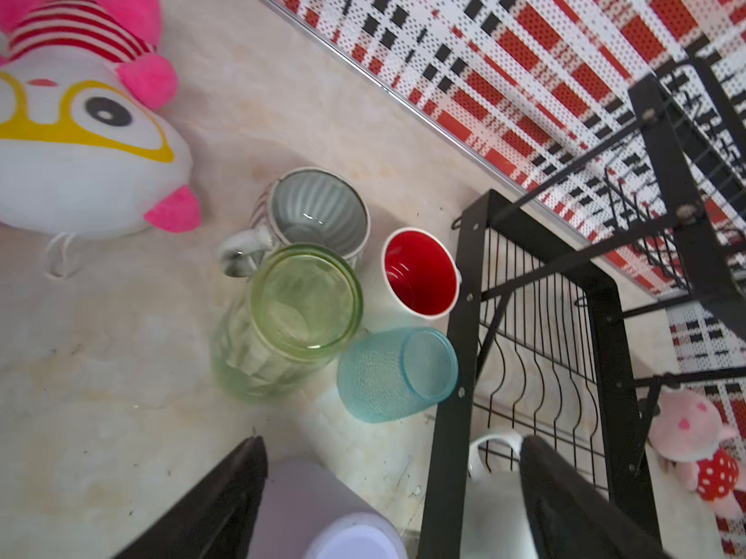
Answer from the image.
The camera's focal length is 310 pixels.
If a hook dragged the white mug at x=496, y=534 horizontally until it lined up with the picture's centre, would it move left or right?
left
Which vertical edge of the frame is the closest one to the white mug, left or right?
right
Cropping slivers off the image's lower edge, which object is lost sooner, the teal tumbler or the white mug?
the white mug
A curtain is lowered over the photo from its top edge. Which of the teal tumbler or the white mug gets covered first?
the teal tumbler
